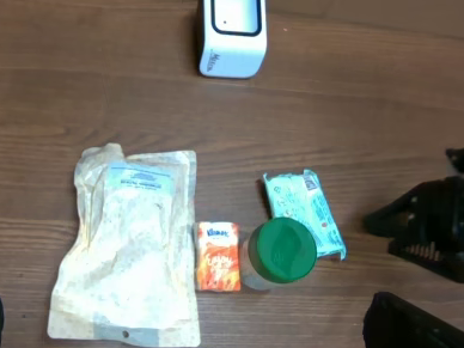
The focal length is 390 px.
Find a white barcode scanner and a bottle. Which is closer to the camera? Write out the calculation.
White barcode scanner: at (232, 2), depth ≈ 52.8 cm
Bottle: at (278, 252), depth ≈ 39.2 cm
Compare the depths: 39.2 < 52.8
Closer to the camera: bottle
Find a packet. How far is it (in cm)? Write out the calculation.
Location: (217, 233)
Edge pixels: (216, 222), (218, 290)
Span in the image = √((218 − 216)² + (290 − 222)²) = 68 px
True span ≈ 7.5 cm
Depth = focal length × true span / span in the image = 390 × 7.5 / 68 = 43.0 cm
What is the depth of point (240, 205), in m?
0.498
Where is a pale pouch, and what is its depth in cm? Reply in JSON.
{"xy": [123, 299], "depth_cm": 40.3}
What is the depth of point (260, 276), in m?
0.406
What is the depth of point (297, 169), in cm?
53.6
